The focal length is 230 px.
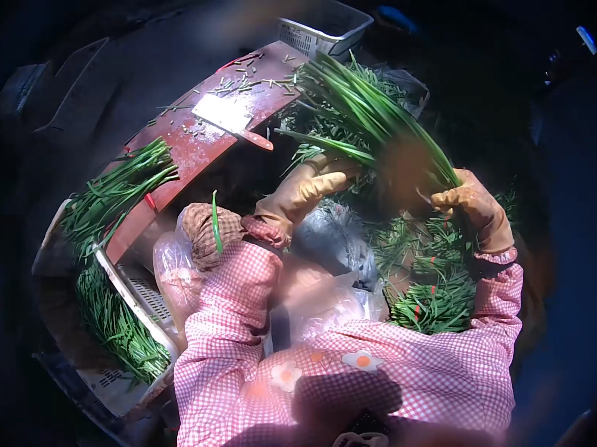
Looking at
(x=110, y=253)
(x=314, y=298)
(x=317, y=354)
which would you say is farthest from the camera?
(x=110, y=253)

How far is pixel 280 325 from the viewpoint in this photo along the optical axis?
1.138ft

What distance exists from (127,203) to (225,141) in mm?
322

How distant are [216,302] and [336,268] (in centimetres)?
43.7

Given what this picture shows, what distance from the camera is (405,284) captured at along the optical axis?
2.952ft

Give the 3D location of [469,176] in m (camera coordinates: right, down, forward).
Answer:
(0.257, -0.071, 0.269)

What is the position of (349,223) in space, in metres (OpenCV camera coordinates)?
(0.187, 0.000, 0.826)

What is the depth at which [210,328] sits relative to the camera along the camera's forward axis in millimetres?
283

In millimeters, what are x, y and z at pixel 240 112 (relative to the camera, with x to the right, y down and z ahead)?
(-165, -319, 590)

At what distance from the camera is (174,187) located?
21.16 inches

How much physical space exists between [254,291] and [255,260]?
0.148 ft

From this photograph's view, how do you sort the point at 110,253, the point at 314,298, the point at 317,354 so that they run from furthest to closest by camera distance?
1. the point at 110,253
2. the point at 314,298
3. the point at 317,354

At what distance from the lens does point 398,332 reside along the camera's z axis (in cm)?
28.4

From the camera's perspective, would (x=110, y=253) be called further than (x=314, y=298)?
Yes

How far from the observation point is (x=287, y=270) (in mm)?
452

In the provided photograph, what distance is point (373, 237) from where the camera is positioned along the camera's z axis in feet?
2.950

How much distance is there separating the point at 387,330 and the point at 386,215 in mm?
702

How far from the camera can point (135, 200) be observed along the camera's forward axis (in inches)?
19.75

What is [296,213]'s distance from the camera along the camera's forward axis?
0.338 m

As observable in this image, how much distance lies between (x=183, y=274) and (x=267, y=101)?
0.519 metres

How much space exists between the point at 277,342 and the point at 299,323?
4.9 centimetres
